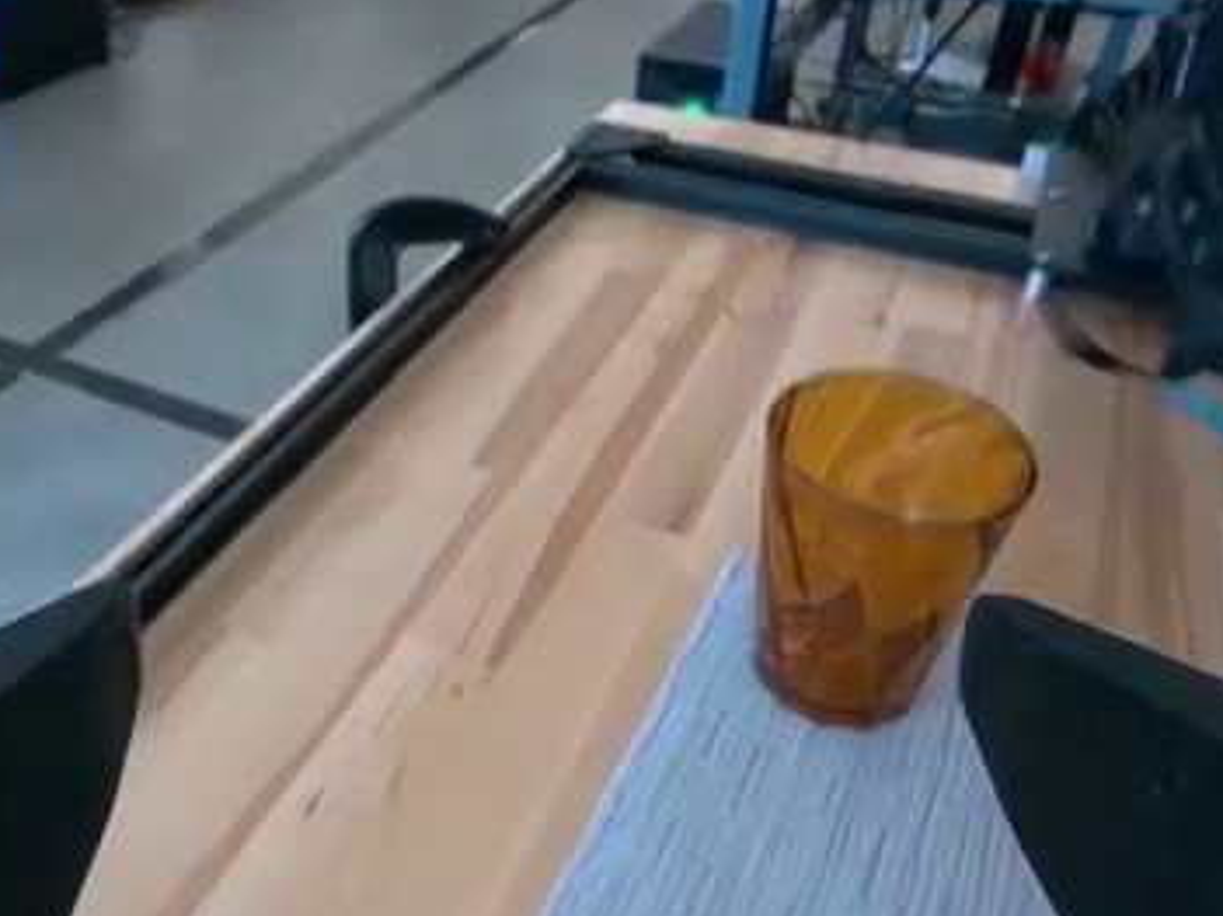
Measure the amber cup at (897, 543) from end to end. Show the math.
Physical size ≈ 13.3 cm
Opposite edges: (889, 718), (905, 374)
Apparent size = sqrt((905 - 889)^2 + (718 - 374)^2) = 344 px
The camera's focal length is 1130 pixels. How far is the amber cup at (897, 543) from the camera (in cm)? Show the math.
Depth = focal length * physical size / apparent size = 1130 * 13.3 / 344 = 43.7 cm
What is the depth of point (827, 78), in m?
2.621
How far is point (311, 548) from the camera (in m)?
0.529
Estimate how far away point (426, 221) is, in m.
0.716
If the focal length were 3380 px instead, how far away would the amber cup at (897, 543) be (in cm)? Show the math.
Depth = focal length * physical size / apparent size = 3380 * 13.3 / 344 = 130.7 cm
